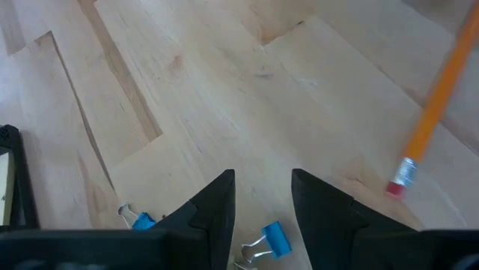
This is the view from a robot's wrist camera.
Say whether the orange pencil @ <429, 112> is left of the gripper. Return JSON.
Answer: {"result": false}
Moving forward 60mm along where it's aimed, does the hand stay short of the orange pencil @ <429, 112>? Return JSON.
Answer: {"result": false}
